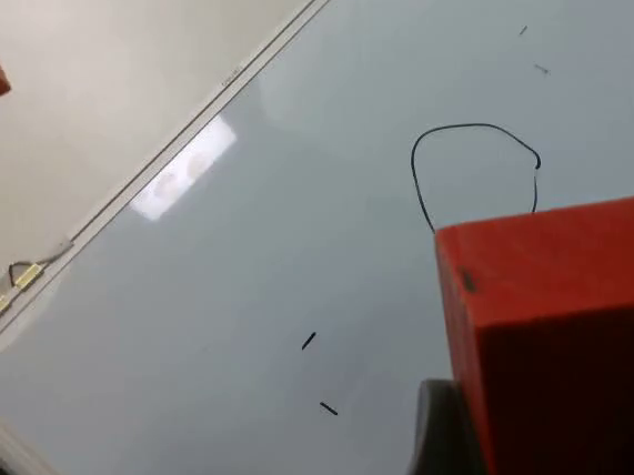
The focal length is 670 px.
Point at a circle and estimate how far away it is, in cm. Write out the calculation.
Location: (472, 175)
Opposite edges: (414, 184), (540, 157)
Span in the image = √((540 - 414)² + (184 - 157)²) = 129 px
True span ≈ 9.2 cm
Depth = focal length · true span / span in the image = 670 · 9.2 / 129 = 47.8 cm
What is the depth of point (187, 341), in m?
0.440
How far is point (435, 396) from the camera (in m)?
0.110
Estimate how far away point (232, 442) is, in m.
0.411
